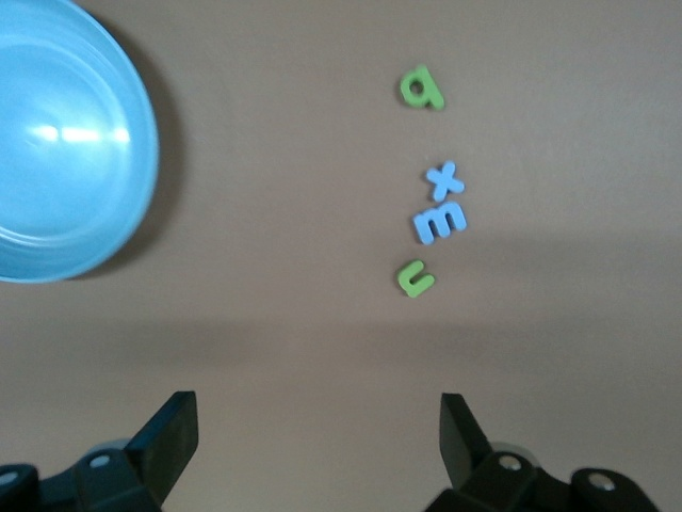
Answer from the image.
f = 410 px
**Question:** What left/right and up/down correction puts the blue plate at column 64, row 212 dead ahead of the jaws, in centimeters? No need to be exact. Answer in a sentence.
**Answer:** Depth aside, aligning with the blue plate at column 64, row 212 needs a move of 20 cm to the left and 9 cm up.

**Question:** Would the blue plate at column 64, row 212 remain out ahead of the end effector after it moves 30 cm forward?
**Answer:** nope

